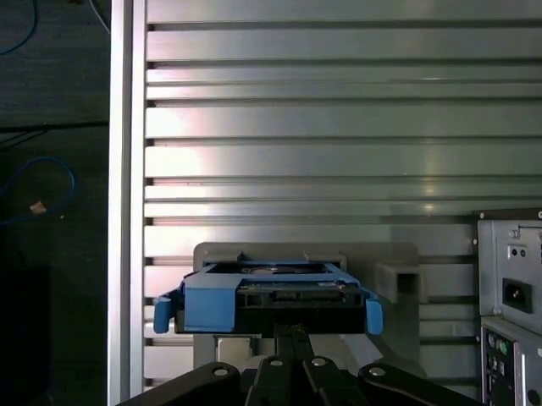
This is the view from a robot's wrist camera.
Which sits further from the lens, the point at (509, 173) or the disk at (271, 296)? the point at (509, 173)
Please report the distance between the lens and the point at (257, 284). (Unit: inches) 7.7 inches
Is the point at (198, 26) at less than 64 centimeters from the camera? yes
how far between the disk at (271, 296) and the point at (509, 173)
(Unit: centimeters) 29.5 centimeters
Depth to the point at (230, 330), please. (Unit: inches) 6.7 inches
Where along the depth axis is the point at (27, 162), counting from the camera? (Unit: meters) 1.172 meters
